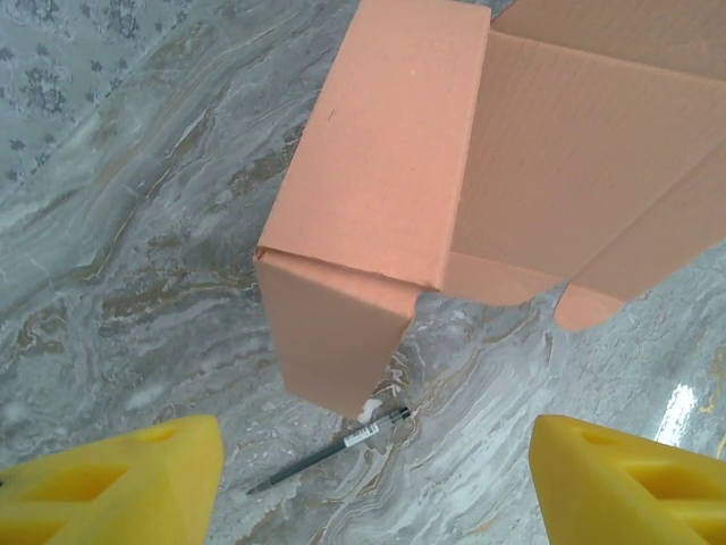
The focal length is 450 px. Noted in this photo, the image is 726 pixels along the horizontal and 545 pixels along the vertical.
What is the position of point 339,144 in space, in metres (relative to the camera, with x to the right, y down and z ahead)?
(-0.007, -0.029, 0.101)

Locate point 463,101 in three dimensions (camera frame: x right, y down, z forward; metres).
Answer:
(0.024, -0.043, 0.111)

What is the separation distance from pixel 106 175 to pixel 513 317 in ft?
1.348

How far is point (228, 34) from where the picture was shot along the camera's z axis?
1.630ft

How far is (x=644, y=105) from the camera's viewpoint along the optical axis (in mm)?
153

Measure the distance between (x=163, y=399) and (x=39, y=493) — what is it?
12.73 inches

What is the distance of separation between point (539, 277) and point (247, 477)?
252mm

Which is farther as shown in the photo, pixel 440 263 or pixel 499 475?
pixel 499 475

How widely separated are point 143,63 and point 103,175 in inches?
5.74

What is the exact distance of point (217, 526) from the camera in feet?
1.050

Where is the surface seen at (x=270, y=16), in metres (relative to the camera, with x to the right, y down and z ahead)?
(-0.111, -0.291, 0.501)

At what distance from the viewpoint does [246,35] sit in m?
0.494

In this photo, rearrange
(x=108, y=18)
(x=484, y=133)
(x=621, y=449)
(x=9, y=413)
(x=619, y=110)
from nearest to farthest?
(x=621, y=449), (x=619, y=110), (x=484, y=133), (x=9, y=413), (x=108, y=18)

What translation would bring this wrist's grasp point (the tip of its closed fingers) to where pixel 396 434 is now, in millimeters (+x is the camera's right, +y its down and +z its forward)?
(19, 85, 239)

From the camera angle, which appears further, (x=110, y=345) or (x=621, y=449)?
(x=110, y=345)

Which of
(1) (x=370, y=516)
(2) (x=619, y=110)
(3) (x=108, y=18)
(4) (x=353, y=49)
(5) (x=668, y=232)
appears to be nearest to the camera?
(4) (x=353, y=49)

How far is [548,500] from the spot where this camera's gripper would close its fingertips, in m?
0.036

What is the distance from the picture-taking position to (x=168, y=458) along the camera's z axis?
0.238 feet

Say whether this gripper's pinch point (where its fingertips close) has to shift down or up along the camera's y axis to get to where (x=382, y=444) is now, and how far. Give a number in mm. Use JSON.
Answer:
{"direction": "down", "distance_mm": 92}

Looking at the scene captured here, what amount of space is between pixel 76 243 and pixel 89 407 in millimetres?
156

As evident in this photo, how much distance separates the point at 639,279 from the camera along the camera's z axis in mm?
243

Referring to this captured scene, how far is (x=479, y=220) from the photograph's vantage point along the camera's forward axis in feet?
0.747

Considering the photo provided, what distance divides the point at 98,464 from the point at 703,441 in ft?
1.246

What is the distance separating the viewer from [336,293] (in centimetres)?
8.8

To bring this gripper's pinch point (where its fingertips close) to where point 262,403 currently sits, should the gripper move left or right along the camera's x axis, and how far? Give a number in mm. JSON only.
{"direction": "left", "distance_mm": 84}

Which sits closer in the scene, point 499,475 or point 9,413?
point 499,475

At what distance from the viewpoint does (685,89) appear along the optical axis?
0.479 feet
